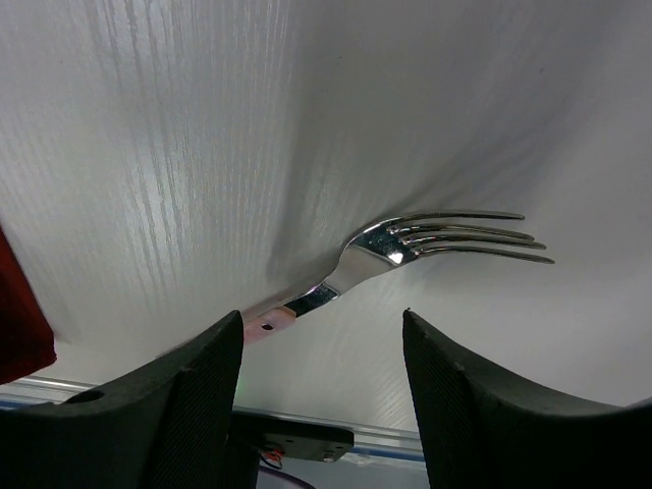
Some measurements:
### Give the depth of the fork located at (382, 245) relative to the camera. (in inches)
5.4 in

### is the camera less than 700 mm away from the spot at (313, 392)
yes

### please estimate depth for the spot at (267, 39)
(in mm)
88 mm

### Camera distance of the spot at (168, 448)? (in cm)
7.6 cm

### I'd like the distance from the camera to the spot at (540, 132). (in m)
0.102 m

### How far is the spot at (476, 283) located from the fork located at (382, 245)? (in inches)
1.9 in

